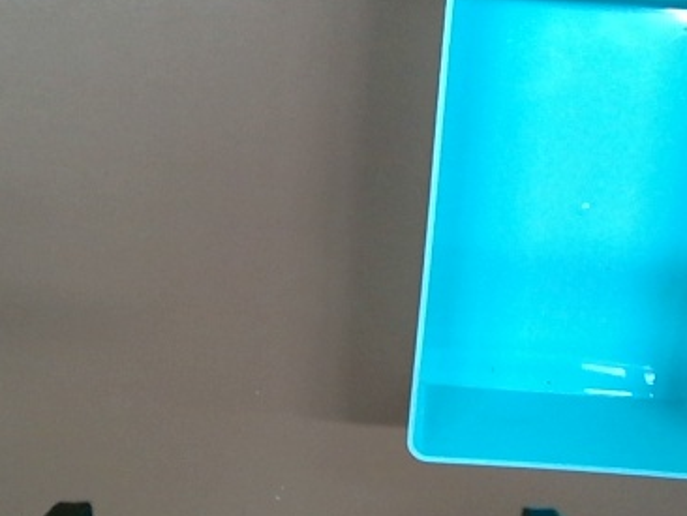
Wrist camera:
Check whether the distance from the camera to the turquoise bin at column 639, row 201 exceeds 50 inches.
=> No.
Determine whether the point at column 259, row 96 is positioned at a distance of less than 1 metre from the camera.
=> Yes.
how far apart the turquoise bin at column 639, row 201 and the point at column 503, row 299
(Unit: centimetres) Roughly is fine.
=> It's about 12 centimetres.
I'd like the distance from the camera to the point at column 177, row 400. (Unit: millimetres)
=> Estimated at 589 millimetres.
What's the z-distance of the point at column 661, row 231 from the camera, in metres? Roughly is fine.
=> Roughly 0.53 metres from the viewpoint.
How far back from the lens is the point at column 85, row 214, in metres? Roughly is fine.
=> It's roughly 0.55 metres from the lens.
